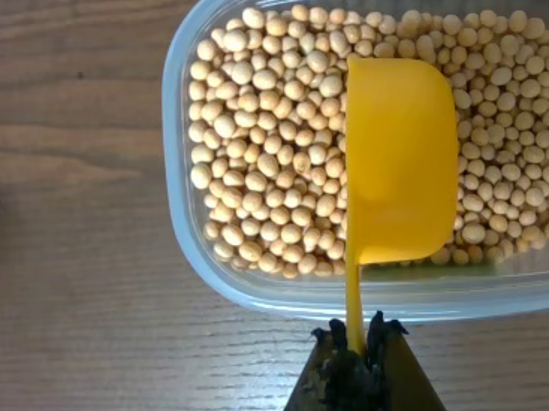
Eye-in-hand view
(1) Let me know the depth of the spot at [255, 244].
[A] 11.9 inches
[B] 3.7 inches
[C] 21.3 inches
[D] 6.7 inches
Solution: [D]
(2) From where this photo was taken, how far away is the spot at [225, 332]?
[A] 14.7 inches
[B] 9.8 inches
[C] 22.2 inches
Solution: [B]
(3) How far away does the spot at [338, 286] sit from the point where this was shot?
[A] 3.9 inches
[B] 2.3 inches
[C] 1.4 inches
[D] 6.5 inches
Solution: [D]
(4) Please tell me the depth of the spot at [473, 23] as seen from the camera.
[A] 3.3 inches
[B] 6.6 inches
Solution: [B]
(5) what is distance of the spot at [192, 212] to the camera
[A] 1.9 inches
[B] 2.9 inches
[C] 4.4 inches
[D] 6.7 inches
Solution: [D]
